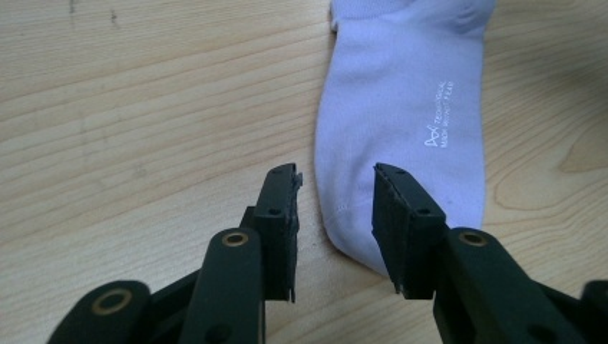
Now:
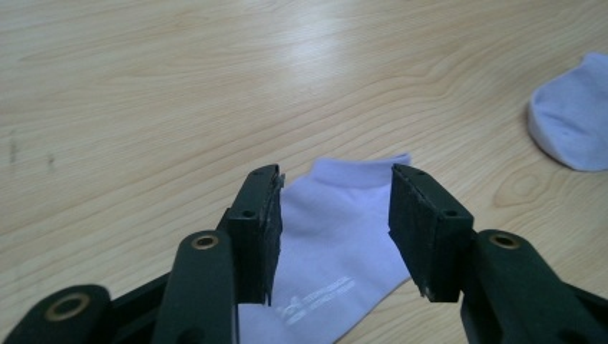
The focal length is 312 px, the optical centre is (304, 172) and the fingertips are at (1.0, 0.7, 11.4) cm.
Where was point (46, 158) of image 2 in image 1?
[109, 13]
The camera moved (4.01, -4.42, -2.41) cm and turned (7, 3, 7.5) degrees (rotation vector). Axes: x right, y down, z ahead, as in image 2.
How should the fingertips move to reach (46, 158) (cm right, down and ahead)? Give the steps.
In image 1: (109, 13)
Lens distortion: small
Without the rotation = (109, 13) rotated by (-7, -3, -7.5) degrees = (79, 81)
Parallax in y = 81 − 158 = -77 px
Pixels from centre = 81 − 172 = -91 px
Depth = (focal length × move down − pixels from centre × move ahead) / parallax = (312 × (-4.42) − (-91) × (-2.41)) / (-77) = (-1379.04 − 219.31) / (-77) = -1598.35 / (-77) = 20.8 cm
Right of the camera ≈ -17.4 cm
Down from the camera ≈ -0.9 cm
From the fingertips = (right, down, depth) − fingertips = (-17.4, -0.9, 20.8) − (1.0, 0.7, 11.4) = (-18.4, -1.6, 9.4) cm
Is that point where the fingertips would close? no
